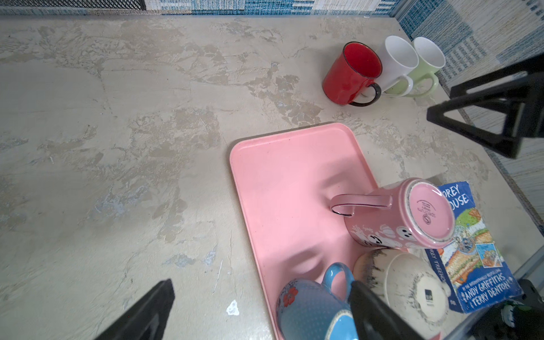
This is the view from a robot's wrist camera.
If y coordinates were measured upward from the bottom edge of the photo, which of the pink mug seen at x=403, y=215 or the pale green ceramic mug seen at x=429, y=53 would have the larger y?
=> the pale green ceramic mug
If you swept your eyes down from the top edge of the picture, which of the red mug seen at x=350, y=74 or the pink mug seen at x=403, y=215 would you come to first?
=> the red mug
With pixel rows counted downward from the top edge, which has the larger row number, the red mug seen at x=350, y=74 or the handle seen at x=344, y=203?
=> the handle
Would the pink mug seen at x=403, y=215 be cut away before the middle if you cropped the photo bit by bit from its left side?
=> no
Which way should the pale green ceramic mug seen at x=429, y=53 be pushed to move it toward the middle of the photo, left or right?
=> left
